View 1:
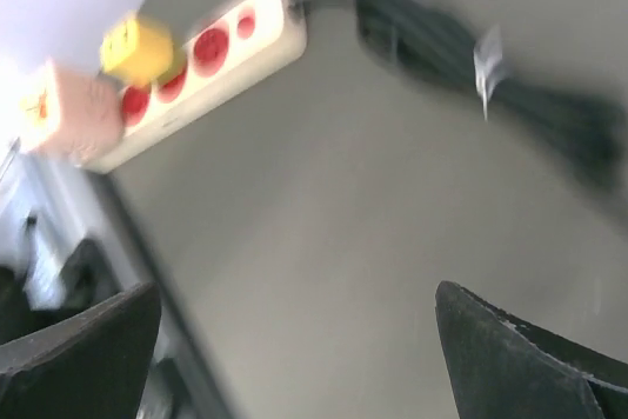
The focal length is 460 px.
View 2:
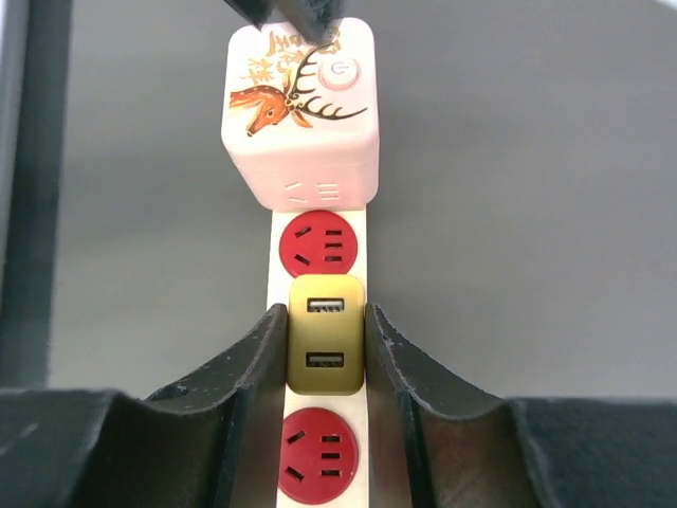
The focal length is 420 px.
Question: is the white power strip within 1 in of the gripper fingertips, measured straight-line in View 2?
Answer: no

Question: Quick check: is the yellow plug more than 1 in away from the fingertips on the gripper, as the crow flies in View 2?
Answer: no

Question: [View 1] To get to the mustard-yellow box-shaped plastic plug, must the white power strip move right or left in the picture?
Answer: left

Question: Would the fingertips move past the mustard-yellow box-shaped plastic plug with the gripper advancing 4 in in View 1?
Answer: no

